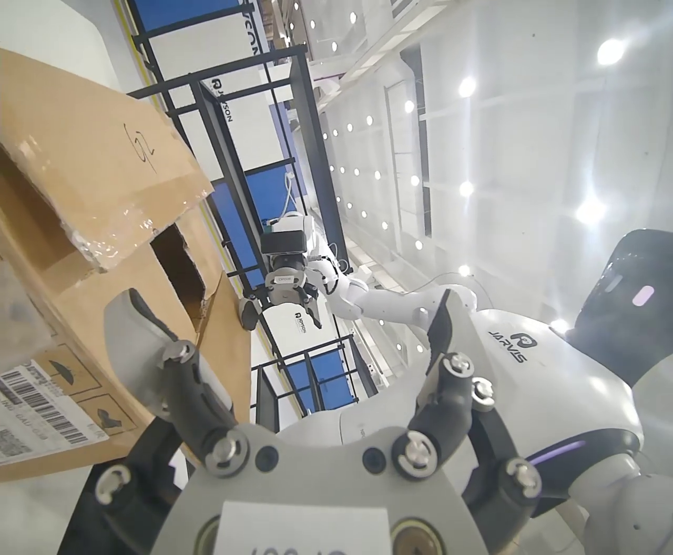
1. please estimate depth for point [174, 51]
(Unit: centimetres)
Depth: 216 centimetres.
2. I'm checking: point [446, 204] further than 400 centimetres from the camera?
Yes
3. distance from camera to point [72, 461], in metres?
Looks like 0.14 metres.
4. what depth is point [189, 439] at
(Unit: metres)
Approximately 0.07 metres.
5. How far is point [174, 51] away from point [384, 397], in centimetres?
I'd say 327 centimetres.
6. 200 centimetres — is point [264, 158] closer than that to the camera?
No
